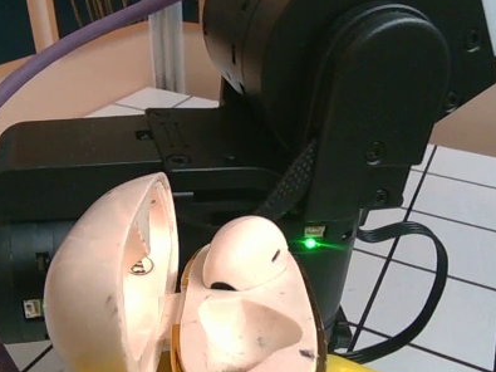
Of the seated cream earbud near column 249, row 251 and the lid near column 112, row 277, how many sit further left in the photo than the lid: none or one? Format: JSON -> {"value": "none"}
Is the lid closest to the right or left edge of the photo? Format: JSON -> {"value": "left"}
